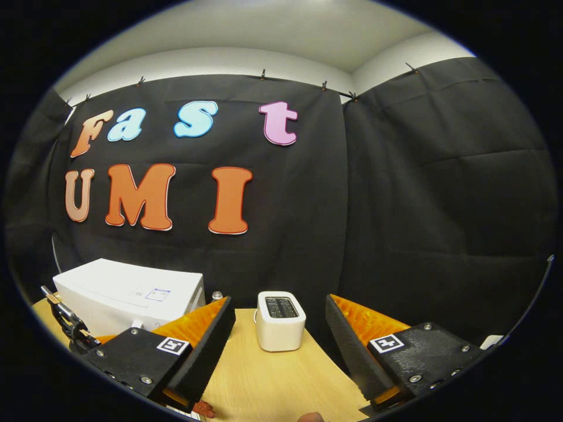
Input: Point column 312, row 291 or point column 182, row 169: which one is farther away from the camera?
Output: Point column 312, row 291
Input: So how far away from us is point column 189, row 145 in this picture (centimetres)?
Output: About 70.5cm
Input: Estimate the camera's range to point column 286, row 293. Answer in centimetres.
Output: About 60.2cm
